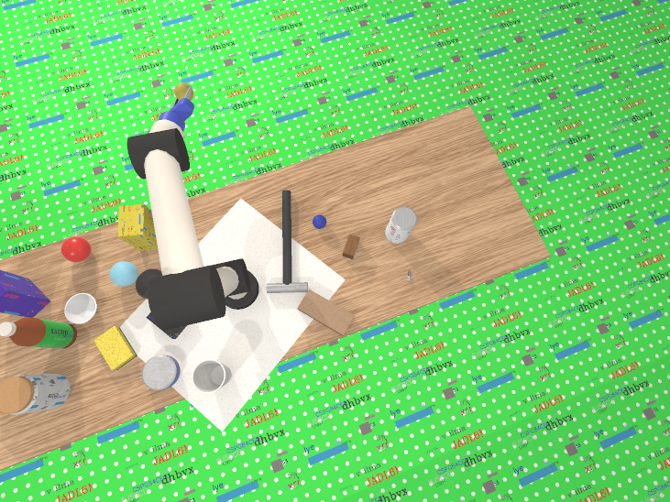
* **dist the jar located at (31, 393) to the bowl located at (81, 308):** 9.7 in
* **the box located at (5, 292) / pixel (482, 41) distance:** 91.7 in
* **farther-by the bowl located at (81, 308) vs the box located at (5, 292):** 5.5 in
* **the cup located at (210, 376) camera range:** 40.1 in
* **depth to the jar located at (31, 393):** 34.4 in
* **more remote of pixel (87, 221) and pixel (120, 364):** pixel (87, 221)
